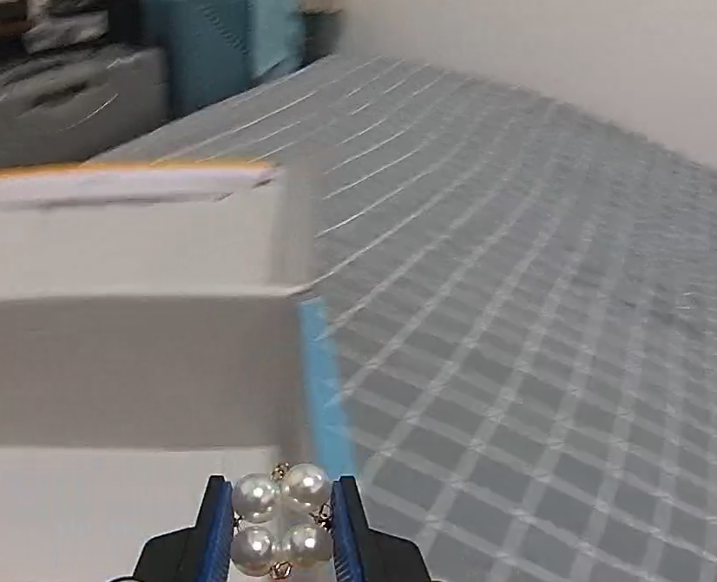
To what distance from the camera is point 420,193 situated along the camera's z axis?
2.333 ft

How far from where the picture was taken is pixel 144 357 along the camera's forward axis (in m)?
0.27

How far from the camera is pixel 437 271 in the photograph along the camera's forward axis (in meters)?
0.55

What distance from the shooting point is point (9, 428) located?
277 mm

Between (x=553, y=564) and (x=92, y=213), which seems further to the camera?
(x=92, y=213)

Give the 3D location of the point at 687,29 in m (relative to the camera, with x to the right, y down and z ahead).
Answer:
(0.677, -0.549, 0.841)

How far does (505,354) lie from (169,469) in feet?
0.95

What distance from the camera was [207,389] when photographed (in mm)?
287

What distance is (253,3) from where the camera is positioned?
0.96 metres

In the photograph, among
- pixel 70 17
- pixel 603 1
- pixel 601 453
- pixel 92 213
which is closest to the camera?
pixel 601 453

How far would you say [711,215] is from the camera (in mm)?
806

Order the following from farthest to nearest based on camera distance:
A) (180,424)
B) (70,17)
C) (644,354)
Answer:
(70,17), (644,354), (180,424)

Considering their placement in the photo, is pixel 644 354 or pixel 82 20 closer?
pixel 644 354

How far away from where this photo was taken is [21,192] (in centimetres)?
42.7

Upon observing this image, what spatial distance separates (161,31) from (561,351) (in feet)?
2.78

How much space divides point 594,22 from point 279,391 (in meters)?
1.04

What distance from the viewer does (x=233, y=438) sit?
0.31 m

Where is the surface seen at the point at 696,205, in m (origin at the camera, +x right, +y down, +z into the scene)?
(0.614, -0.174, 0.824)

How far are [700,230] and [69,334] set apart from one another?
2.969 ft

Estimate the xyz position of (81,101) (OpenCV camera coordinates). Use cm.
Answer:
(-42.1, -31.4, 72.7)

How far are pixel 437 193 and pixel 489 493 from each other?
476 mm

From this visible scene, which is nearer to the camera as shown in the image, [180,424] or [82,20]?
[180,424]

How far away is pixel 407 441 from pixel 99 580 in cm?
21.2
